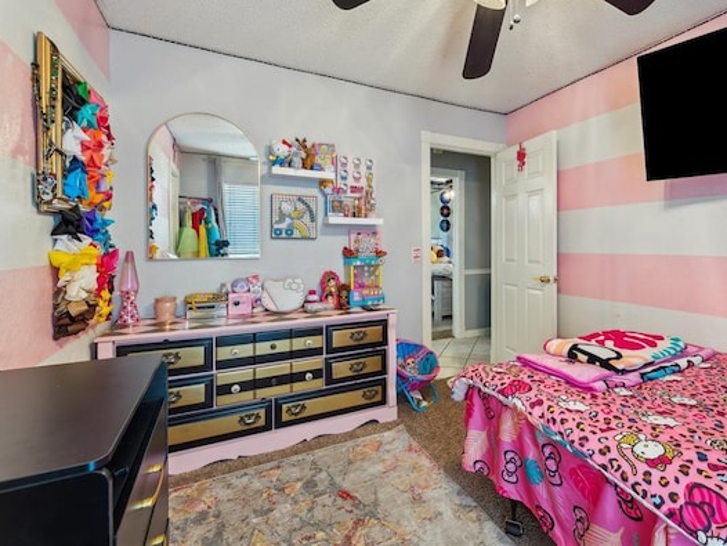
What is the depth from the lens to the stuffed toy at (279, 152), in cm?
255.6
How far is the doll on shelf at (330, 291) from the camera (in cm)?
270.9
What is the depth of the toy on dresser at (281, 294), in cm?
246.7
